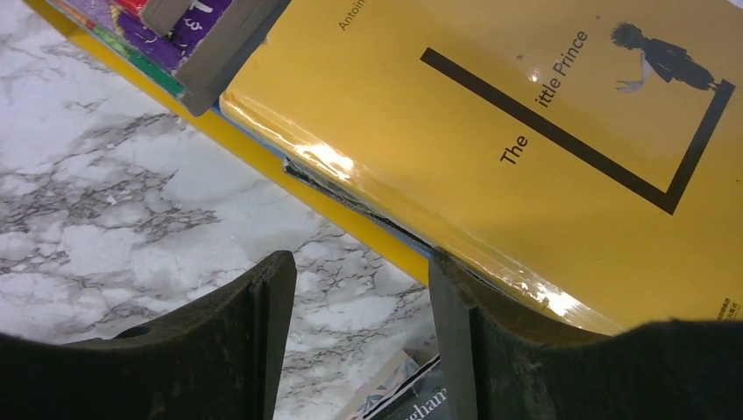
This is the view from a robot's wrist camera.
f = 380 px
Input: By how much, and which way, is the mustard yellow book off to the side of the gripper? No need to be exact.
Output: The left/right displacement of the mustard yellow book relative to the tool tip is 6cm right.
